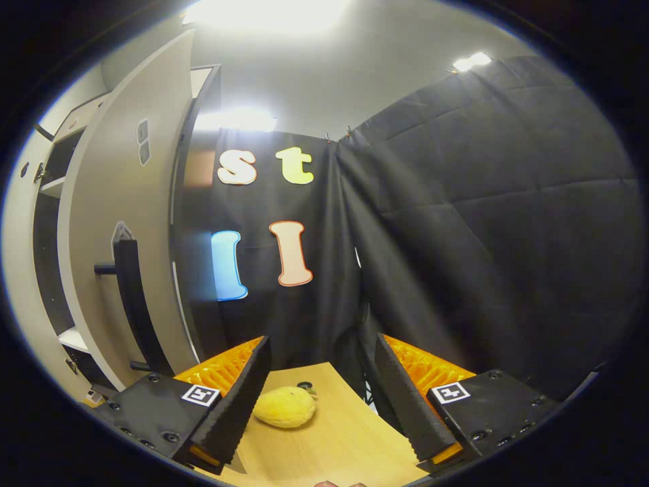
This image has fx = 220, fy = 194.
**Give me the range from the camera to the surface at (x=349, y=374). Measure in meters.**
0.850m.

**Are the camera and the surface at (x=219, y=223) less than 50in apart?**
Yes.

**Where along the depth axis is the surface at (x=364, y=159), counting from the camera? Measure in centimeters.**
95.4cm.

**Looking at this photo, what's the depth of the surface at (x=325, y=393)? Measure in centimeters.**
56.6cm.

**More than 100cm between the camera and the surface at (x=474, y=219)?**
No.

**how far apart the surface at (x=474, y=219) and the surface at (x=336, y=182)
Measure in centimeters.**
74.3cm.

